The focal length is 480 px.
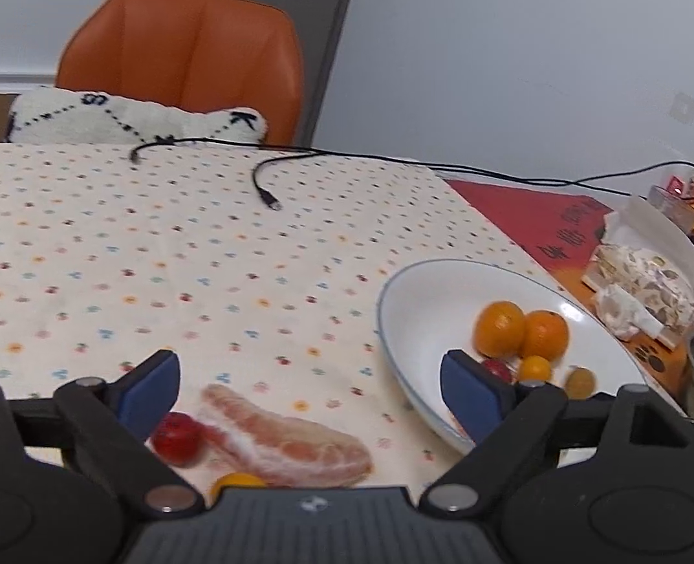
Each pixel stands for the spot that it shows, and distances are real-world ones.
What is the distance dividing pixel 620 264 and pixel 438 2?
1.121m

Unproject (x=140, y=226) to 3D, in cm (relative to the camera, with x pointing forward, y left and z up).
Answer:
(35.0, 16.1, 4.2)

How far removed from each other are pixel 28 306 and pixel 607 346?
1.325 ft

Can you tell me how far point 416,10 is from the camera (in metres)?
1.327

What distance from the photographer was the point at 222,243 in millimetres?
364

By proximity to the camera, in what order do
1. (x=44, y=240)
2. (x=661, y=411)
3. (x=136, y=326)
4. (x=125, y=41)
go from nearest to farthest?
(x=661, y=411) < (x=136, y=326) < (x=44, y=240) < (x=125, y=41)

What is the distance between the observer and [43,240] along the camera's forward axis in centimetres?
29.7

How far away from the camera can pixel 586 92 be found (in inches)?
35.34

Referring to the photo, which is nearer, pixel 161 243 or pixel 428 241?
pixel 161 243

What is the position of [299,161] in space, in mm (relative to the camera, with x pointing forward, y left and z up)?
(564, 56, 144)

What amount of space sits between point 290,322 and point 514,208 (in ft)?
1.514

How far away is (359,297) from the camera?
35.9cm

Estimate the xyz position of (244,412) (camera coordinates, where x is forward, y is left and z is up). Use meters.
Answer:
(0.221, 0.048, -0.063)

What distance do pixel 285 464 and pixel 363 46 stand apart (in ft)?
5.463

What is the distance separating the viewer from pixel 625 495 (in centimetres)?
5.5

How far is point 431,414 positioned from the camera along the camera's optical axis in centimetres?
22.5

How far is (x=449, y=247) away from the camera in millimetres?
474

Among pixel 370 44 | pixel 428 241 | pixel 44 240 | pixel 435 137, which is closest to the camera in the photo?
pixel 44 240

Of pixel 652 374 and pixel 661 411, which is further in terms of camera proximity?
pixel 652 374

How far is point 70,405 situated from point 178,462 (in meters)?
0.127

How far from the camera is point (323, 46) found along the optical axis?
5.635 ft

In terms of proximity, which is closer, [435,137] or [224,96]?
[224,96]

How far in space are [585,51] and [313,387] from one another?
99.2 centimetres
